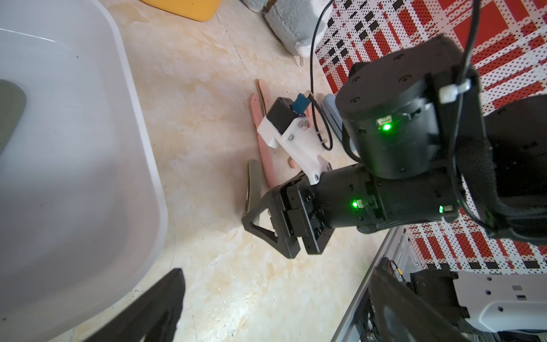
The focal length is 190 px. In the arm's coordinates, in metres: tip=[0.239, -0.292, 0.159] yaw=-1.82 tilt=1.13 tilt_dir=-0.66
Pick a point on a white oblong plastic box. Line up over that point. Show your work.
White oblong plastic box: pixel (84, 208)
Going straight down, the gripper lands at: (182, 280)
Error right in the picture ~ -0.092 m
Error up in the picture ~ 0.051 m
Picture right, in the arm's axes = (cos(yaw), sin(yaw)) = (cos(-1.82), sin(-1.82)) = (-0.247, -0.969)
Picture up, in the arm's axes = (-sin(yaw), cos(yaw)) = (0.969, -0.247)
Move = error right * picture right + error up * picture up = -0.092 * (-0.247, -0.969) + 0.051 * (0.969, -0.247) = (0.072, 0.077) m
New position = tip + move = (0.239, -0.292) + (0.072, 0.077) = (0.311, -0.215) m
Length of the move = sqrt(0.072**2 + 0.077**2) = 0.105 m
Lined up to begin with (within 0.02 m)? 0.105 >= 0.02, so no
